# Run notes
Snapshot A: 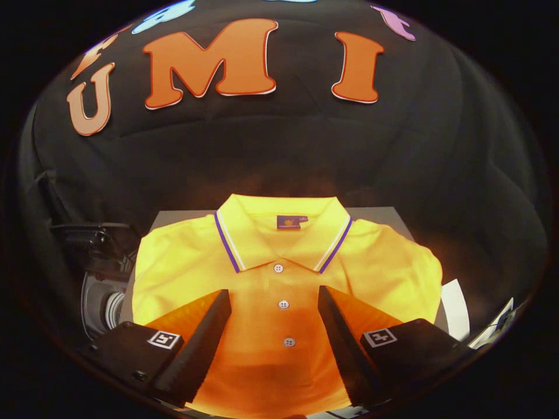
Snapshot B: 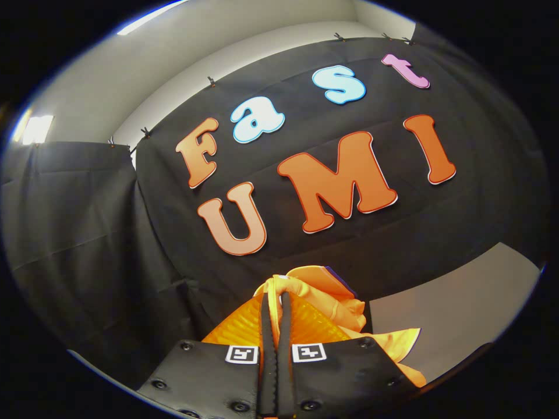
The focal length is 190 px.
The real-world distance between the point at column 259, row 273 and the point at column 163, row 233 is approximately 60.9 cm.
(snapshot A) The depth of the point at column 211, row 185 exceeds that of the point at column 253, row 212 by 39.7 cm.
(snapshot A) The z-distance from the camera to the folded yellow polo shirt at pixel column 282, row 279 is 17.6 cm.
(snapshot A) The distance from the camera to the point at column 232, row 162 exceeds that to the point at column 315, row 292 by 44.0 cm.
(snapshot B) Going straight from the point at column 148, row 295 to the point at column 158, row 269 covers 17.7 cm.
